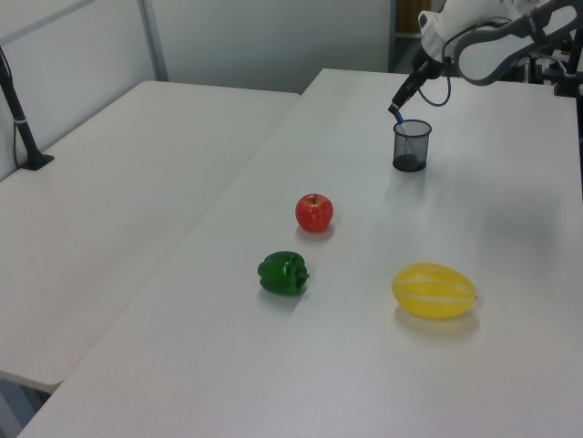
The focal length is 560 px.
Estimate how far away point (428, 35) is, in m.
1.132
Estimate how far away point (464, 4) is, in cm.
104.1
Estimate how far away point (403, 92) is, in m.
1.206
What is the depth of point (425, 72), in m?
1.181
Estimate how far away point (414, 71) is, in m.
1.194
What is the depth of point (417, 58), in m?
1.178
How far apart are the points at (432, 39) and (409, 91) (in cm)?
11.8
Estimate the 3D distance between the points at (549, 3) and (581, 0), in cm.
4.9
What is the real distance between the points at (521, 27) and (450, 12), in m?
0.171
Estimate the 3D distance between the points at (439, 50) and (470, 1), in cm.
11.7
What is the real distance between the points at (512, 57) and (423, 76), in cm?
24.3
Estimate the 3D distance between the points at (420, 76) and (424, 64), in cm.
2.9
